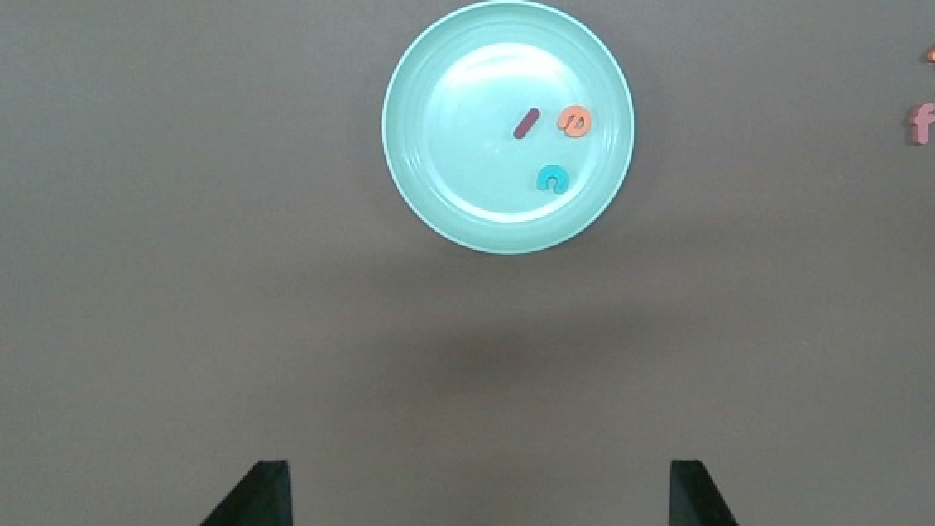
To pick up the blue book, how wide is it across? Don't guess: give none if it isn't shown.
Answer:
none
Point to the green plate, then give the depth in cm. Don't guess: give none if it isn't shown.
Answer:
x=469, y=144, 52.3 cm
